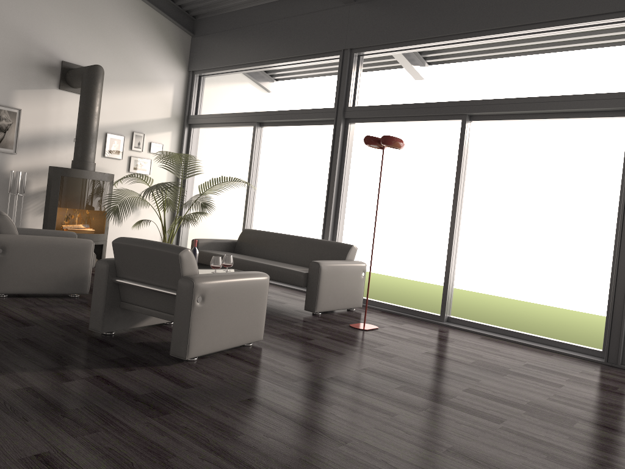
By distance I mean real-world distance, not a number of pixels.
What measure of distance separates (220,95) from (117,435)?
7690mm

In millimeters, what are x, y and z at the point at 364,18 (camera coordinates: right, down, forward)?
(623, -2363, 6538)

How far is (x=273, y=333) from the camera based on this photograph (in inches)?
175

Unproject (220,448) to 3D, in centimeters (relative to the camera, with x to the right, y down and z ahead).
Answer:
(-39, 98, 227)

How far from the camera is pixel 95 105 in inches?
275

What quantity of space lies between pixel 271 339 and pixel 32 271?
88.8 inches

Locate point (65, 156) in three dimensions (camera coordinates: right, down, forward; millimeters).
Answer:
(-3381, -787, 7407)

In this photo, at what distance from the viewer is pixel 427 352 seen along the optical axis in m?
4.38

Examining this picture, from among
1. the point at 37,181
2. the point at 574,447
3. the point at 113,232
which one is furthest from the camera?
the point at 113,232

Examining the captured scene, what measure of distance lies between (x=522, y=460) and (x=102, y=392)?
2054 millimetres

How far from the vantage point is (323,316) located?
542 centimetres

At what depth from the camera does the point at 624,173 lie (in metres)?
4.77

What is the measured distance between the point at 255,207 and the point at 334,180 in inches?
149

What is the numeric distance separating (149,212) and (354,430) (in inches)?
258

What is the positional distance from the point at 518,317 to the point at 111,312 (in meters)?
4.97

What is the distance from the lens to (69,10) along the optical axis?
23.9ft

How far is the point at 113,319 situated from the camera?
382 centimetres

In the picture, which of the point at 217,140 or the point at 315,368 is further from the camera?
the point at 217,140

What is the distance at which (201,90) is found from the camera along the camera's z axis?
884 centimetres

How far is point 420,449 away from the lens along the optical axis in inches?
97.7

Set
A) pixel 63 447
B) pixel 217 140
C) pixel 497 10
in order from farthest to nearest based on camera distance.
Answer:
pixel 217 140 → pixel 497 10 → pixel 63 447

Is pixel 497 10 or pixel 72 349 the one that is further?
pixel 497 10

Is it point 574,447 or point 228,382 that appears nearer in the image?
point 574,447
